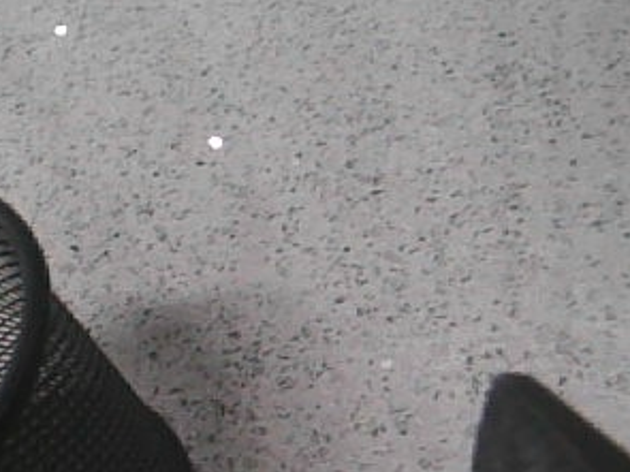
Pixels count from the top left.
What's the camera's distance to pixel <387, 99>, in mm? 339mm
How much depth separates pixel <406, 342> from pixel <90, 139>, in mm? 82mm
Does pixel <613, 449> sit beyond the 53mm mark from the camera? Yes
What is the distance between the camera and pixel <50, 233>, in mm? 344mm
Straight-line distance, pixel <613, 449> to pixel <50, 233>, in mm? 272mm
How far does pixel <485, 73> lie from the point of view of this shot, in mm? 334mm
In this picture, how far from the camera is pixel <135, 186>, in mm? 346mm
